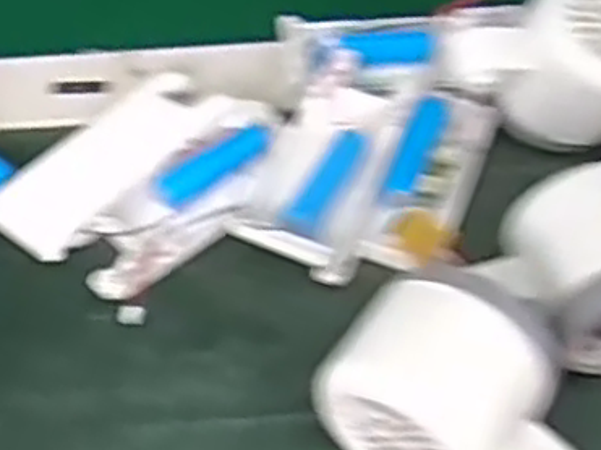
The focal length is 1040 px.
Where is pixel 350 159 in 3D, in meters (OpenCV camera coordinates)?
(0.019, -0.025, 0.406)

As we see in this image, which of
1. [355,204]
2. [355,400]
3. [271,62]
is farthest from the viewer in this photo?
[271,62]

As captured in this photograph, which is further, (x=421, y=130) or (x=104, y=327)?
(x=421, y=130)

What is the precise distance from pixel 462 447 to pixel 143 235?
0.14m

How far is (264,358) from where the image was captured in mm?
376

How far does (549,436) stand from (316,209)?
4.52 inches

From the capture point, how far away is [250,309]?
0.39 m

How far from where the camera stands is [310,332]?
383mm

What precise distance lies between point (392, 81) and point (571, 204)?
0.11 meters

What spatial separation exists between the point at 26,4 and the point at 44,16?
0.065 ft

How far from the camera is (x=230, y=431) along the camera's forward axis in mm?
361

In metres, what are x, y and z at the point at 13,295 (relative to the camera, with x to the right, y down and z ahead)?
(-0.106, 0.026, 0.376)

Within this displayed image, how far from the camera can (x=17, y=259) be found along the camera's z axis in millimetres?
384

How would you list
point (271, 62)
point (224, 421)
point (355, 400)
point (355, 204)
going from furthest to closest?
point (271, 62)
point (355, 204)
point (224, 421)
point (355, 400)

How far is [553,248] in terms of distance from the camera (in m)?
0.37

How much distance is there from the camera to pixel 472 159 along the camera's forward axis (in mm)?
428

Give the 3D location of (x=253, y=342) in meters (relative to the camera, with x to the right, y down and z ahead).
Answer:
(-0.017, 0.043, 0.379)

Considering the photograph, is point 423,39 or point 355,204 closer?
point 355,204

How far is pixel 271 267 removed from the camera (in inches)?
15.51

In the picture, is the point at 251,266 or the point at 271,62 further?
the point at 271,62

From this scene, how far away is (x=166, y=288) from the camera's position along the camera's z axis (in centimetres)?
38.5

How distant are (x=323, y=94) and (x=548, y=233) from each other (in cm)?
10.9

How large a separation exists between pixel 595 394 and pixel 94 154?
0.667 ft
